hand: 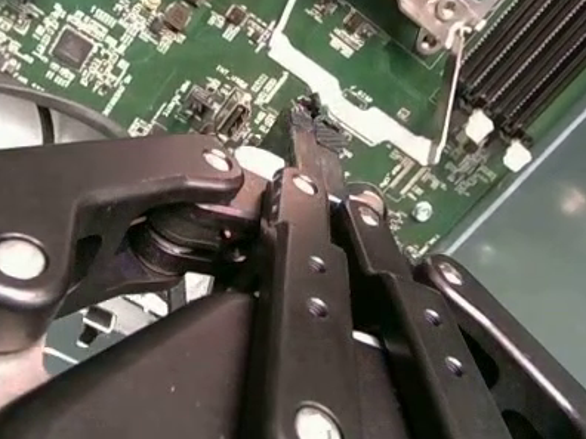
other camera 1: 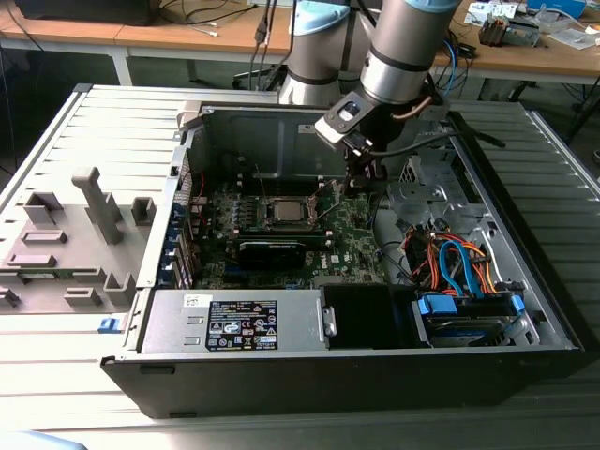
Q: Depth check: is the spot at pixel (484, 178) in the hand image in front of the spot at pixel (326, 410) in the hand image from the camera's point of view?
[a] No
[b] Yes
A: a
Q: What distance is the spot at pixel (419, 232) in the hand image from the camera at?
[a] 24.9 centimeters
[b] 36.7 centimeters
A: a
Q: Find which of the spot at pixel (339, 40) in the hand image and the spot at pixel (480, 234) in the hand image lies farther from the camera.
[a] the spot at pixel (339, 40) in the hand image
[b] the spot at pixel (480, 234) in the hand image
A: b
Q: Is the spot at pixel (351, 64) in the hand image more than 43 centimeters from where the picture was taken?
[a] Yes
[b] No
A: b
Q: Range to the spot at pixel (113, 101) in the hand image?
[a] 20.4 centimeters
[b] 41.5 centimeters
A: a
